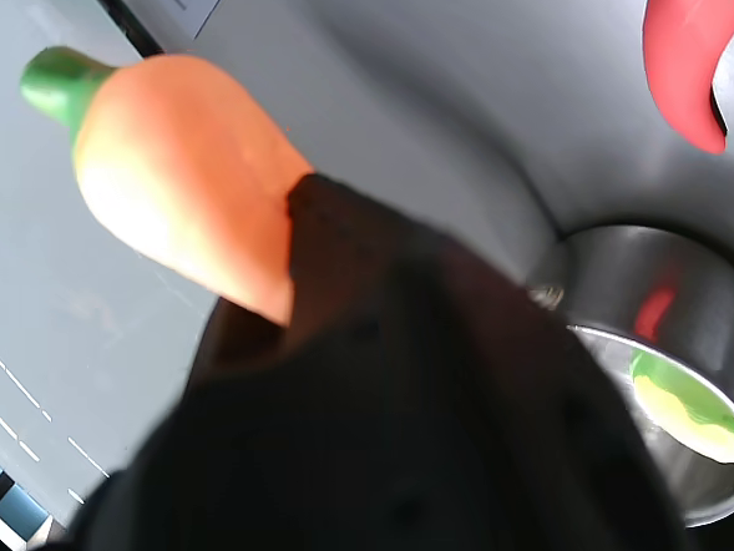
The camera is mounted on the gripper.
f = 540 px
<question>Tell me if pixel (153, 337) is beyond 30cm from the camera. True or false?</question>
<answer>true</answer>
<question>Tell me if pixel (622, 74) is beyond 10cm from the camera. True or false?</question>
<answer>true</answer>
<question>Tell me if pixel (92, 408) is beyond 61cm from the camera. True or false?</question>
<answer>false</answer>
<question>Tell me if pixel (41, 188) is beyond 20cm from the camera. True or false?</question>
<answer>true</answer>
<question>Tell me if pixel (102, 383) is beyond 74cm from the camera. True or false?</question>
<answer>false</answer>
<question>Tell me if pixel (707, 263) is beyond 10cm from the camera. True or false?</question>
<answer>true</answer>
